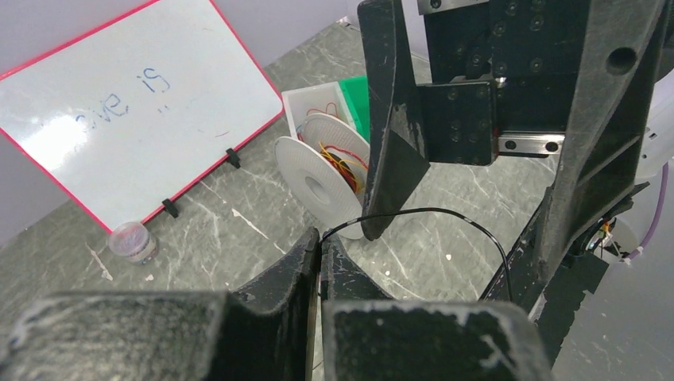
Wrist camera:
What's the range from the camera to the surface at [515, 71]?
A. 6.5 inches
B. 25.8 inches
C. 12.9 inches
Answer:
A
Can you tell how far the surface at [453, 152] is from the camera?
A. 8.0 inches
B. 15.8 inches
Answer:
A
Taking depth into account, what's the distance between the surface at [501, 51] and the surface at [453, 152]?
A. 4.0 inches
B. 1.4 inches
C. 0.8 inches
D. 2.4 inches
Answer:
D
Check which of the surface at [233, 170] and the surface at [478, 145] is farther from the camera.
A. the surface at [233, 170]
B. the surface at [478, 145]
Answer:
A
